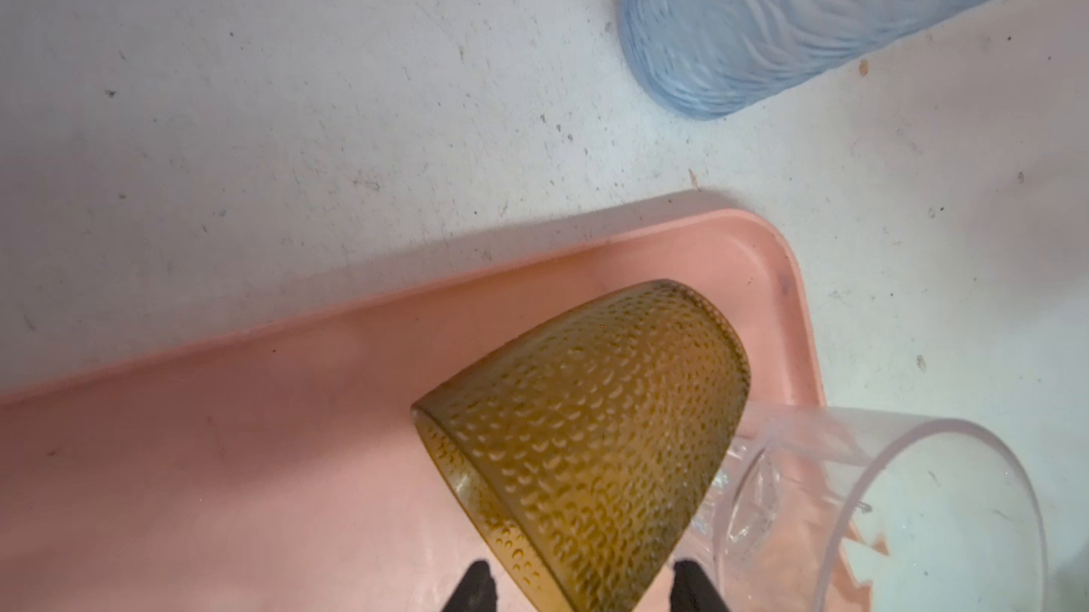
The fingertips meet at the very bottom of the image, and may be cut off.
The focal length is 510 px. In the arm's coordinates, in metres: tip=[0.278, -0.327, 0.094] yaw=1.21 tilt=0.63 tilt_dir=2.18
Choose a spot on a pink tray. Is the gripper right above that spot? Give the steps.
Pink tray: at (194, 523)
Spot straight below the gripper: (576, 596)
Gap right in the image ≈ -0.080 m
Gap up in the image ≈ -0.003 m
Image right, in the arm's axes = (cos(yaw), sin(yaw)) = (cos(1.21), sin(1.21)) = (0.353, 0.936)
Image up, in the arm's axes = (-sin(yaw), cos(yaw)) = (-0.936, 0.353)
Move = gap right × image right + gap up × image up = -0.080 × (0.353, 0.936) + (-0.003) × (-0.936, 0.353) = (-0.025, -0.076) m
New position = tip + move = (0.278, -0.327) + (-0.025, -0.076) = (0.253, -0.403) m
Distance to move = √((-0.025)² + (-0.076)²) = 0.080 m
Lined up (within 0.02 m)? 0.080 ≥ 0.02, so no
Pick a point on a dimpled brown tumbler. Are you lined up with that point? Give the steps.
Dimpled brown tumbler: at (576, 435)
Spot straight below the gripper: (576, 596)
Gap right in the image ≈ 0.003 m
Gap up in the image ≈ 0.027 m
Image right, in the arm's axes = (cos(yaw), sin(yaw)) = (cos(1.21), sin(1.21)) = (0.353, 0.936)
Image up, in the arm's axes = (-sin(yaw), cos(yaw)) = (-0.936, 0.353)
Move = gap right × image right + gap up × image up = 0.003 × (0.353, 0.936) + 0.027 × (-0.936, 0.353) = (-0.024, 0.012) m
New position = tip + move = (0.278, -0.327) + (-0.024, 0.012) = (0.254, -0.315) m
Distance to move = √((-0.024)² + 0.012²) = 0.027 m
Lined up (within 0.02 m)? 0.027 ≥ 0.02, so no
